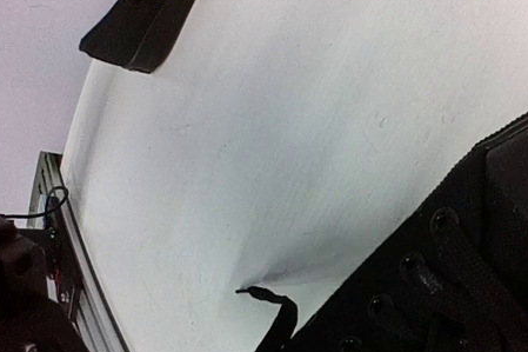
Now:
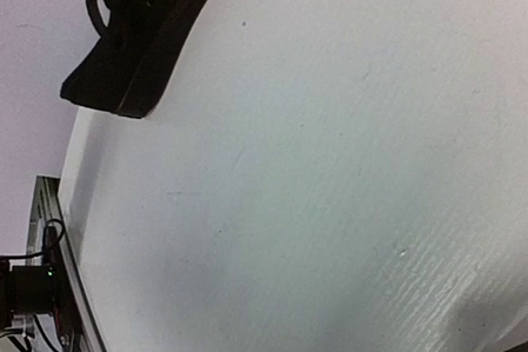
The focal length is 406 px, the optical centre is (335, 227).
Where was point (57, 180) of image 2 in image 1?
[59, 156]
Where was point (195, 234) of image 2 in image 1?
[201, 156]
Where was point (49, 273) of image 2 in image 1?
[52, 236]
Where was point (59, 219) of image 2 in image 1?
[61, 186]
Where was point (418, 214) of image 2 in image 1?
[394, 90]
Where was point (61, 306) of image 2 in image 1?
[62, 266]
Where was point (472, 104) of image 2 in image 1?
[432, 6]
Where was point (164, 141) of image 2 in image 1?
[172, 87]
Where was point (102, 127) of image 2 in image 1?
[109, 91]
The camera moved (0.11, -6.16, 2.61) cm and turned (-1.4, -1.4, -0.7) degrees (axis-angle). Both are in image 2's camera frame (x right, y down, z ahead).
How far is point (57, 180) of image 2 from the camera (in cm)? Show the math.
Same point in image 1: (59, 156)
Lens distortion: too large to triangulate
Depth by eye ≈ 52.8 cm
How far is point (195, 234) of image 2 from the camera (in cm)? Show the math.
Same point in image 1: (201, 156)
Lens distortion: too large to triangulate
Depth by eye ≈ 24.3 cm
